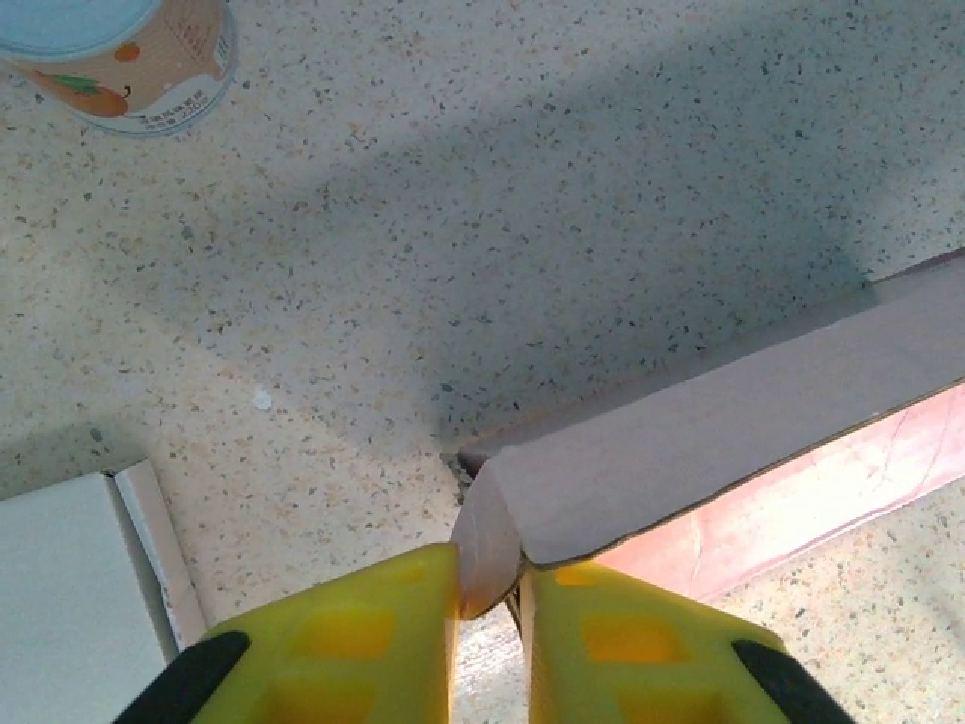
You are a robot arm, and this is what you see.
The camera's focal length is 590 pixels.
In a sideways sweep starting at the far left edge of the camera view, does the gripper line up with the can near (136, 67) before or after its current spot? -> Before.
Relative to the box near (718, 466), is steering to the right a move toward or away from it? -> Toward.
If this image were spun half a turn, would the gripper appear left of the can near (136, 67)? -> Yes.
